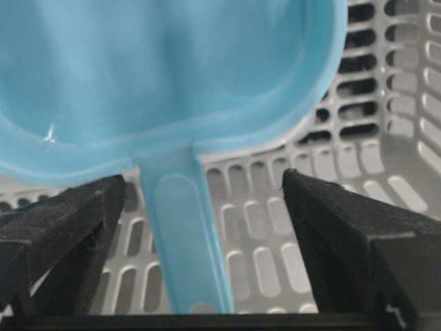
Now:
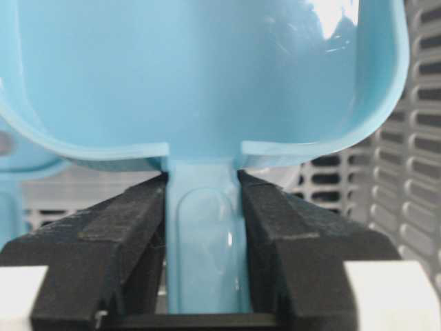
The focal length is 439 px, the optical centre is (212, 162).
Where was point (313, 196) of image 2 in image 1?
[340, 111]
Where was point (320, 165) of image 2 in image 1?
[345, 71]
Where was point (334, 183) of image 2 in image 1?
[365, 91]
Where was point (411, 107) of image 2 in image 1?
out of view
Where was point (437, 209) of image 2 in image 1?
out of view
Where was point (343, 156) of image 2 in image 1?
[377, 54]
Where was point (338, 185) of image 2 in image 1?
[371, 94]
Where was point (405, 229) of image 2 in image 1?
out of view
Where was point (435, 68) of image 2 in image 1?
out of view
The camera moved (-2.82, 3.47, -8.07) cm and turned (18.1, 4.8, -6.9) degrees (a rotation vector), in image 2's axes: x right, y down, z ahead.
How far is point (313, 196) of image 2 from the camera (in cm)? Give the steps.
Match in image 1: (340, 111)
Lens distortion: small
With the camera's turn undone = (340, 111) rotated by (-18.1, -4.8, 6.9) degrees = (299, 264)
Disparity in y = 264 − 196 = 68 px
Pixels from centre = 264 − 162 = 102 px
Depth = (focal length × move down − pixels from centre × move ahead) ÷ disparity = (439 × 3.47 − 102 × (-8.07)) ÷ 68 = (1523.33 − (-823.14)) ÷ 68 = 2346.47 ÷ 68 = 34.5 cm
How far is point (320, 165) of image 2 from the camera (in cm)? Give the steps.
Match in image 1: (345, 71)
Lens distortion: small
With the camera's turn undone = (345, 71) rotated by (-18.1, -4.8, 6.9) degrees = (306, 225)
Disparity in y = 225 − 165 = 60 px
Pixels from centre = 225 − 162 = 63 px
Depth = (focal length × move down − pixels from centre × move ahead) ÷ disparity = (439 × 3.47 − 63 × (-8.07)) ÷ 60 = (1523.33 − (-508.41)) ÷ 60 = 2031.74 ÷ 60 = 33.9 cm
